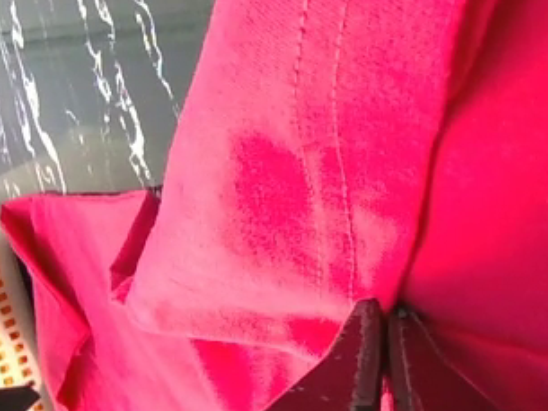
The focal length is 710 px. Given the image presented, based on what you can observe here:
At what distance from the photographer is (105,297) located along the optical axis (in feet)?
1.174

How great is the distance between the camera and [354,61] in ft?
0.387

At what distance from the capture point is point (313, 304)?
148mm

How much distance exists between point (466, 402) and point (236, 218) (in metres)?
0.073

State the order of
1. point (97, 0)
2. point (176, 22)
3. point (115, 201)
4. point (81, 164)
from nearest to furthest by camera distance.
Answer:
point (176, 22) → point (97, 0) → point (115, 201) → point (81, 164)

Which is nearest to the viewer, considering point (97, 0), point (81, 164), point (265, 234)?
point (265, 234)

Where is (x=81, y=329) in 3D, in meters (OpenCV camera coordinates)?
(-0.105, 0.069, 0.412)

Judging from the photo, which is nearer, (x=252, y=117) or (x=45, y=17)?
(x=252, y=117)

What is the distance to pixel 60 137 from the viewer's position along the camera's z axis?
0.361 metres

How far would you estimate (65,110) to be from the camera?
0.337m

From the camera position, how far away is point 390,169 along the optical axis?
0.123m

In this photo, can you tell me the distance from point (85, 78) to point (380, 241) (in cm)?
20.0

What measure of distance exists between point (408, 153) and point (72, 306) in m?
0.337

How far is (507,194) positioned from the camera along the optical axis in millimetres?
109

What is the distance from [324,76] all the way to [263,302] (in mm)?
58

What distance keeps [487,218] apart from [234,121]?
0.177 feet

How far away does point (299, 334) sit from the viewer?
161 millimetres

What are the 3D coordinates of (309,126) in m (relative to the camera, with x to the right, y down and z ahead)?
(0.007, -0.014, 0.129)

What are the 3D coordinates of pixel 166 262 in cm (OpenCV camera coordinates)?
(-2.5, 1.4, 17.7)

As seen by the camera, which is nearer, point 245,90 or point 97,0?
point 245,90

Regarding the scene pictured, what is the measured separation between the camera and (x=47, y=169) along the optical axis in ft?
1.326

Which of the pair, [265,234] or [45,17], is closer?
[265,234]

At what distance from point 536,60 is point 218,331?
108mm
